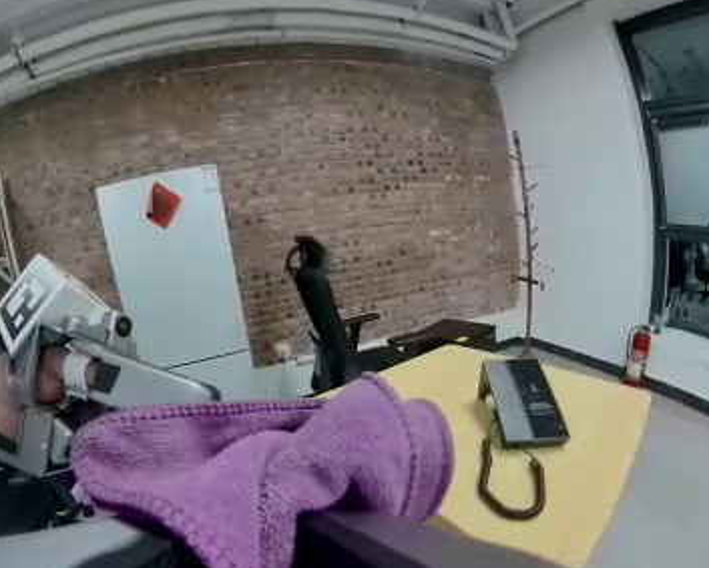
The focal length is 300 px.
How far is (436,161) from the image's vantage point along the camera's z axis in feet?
7.759

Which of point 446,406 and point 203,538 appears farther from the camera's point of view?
point 446,406

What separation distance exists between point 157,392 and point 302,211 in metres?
1.874

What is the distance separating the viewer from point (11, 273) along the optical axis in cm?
103.8

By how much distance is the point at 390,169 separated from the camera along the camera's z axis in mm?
2202

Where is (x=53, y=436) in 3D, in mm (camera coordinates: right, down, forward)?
(-198, 97, 120)

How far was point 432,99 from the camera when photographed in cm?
233.6

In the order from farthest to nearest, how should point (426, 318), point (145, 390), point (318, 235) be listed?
point (426, 318)
point (318, 235)
point (145, 390)

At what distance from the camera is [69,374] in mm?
132

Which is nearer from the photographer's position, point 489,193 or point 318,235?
point 318,235

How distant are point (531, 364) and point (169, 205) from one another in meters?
1.261

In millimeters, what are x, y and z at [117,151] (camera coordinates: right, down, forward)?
(-1288, -858, 1406)

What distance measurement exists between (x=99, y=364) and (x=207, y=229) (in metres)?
1.136

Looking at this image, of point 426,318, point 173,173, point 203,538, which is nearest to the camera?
point 203,538

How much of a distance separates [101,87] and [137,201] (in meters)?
1.136

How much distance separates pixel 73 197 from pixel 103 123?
1.596ft

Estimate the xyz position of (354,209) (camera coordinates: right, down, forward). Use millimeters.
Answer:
(9, -493, 2100)

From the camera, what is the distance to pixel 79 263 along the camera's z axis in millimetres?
1316

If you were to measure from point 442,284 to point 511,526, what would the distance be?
222.2 centimetres

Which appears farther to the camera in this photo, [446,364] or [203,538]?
[446,364]

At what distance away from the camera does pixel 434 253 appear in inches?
94.75

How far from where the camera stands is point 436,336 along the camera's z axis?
132.1 cm

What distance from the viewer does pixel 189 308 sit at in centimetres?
112.6
